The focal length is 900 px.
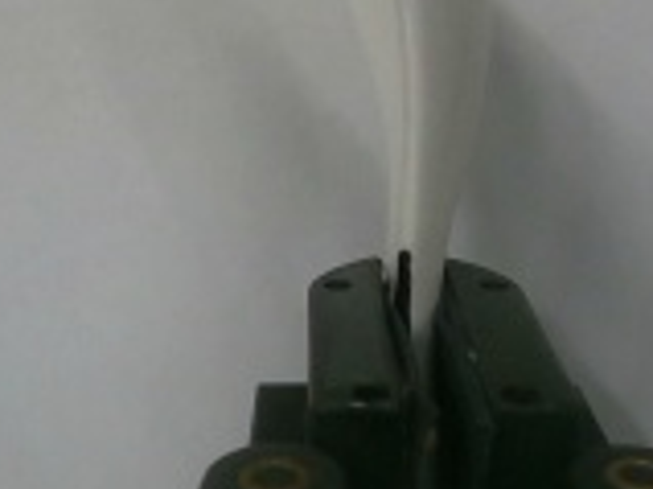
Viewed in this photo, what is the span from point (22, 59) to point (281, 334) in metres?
0.065

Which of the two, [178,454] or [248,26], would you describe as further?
[248,26]

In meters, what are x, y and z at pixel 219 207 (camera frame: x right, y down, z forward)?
(-0.017, -0.006, 0.139)

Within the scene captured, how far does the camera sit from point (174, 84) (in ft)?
0.482

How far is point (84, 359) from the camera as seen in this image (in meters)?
0.132

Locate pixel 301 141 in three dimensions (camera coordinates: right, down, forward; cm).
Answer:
(-0.4, -1.6, 14.2)

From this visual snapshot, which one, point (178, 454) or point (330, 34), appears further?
point (330, 34)

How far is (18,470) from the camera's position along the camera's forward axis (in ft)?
0.419

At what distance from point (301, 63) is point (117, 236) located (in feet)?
0.134

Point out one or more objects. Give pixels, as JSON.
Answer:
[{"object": "white spoon", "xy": [416, 26]}]

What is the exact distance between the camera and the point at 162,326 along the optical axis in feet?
0.438

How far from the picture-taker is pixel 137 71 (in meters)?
0.148

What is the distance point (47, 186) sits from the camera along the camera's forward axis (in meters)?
0.142

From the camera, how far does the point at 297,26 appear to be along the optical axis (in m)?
0.149

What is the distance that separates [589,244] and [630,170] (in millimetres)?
14

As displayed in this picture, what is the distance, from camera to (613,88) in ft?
0.466

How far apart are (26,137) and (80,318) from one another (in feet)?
0.107
